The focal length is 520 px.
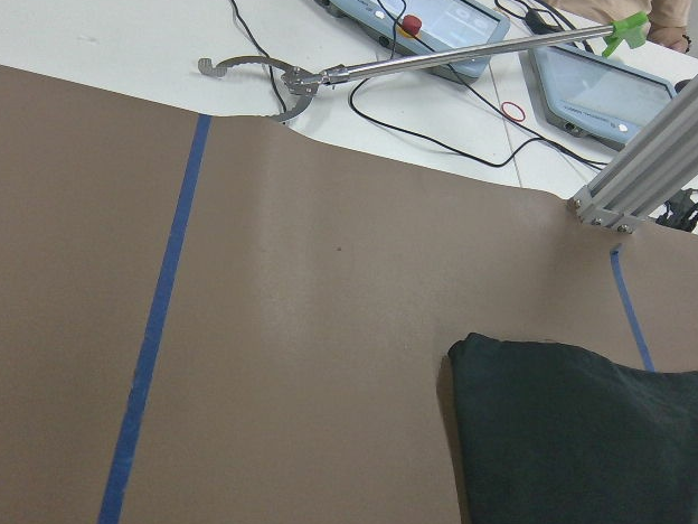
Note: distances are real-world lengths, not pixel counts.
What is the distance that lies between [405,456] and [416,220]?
0.202m

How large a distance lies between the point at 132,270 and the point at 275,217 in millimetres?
112

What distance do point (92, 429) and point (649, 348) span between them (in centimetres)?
43.6

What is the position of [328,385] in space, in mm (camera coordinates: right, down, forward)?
(-14, 81, 341)

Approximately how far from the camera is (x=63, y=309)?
1.033ft

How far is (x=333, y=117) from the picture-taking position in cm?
66.2

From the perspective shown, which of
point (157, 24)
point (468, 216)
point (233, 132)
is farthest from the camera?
point (157, 24)

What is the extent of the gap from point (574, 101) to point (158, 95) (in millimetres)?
625

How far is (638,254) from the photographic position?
0.520 meters

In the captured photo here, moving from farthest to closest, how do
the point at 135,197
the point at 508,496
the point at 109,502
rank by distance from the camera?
the point at 135,197, the point at 508,496, the point at 109,502

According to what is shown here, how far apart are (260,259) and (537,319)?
23.2 centimetres

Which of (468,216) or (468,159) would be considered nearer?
(468,216)

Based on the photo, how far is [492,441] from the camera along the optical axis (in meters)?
0.348

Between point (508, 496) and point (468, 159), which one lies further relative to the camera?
point (468, 159)

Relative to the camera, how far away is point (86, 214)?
0.356m

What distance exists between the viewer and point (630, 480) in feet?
1.152

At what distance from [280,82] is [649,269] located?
47.5 centimetres

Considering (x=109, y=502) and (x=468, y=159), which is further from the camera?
(x=468, y=159)

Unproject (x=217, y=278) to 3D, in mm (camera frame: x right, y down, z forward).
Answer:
(-91, 11, 359)

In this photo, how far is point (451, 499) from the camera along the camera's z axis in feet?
1.064

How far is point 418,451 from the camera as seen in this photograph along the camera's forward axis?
0.335 metres

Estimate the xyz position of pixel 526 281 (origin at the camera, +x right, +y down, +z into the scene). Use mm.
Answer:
(153, 17, 450)

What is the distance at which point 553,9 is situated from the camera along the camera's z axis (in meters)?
1.052
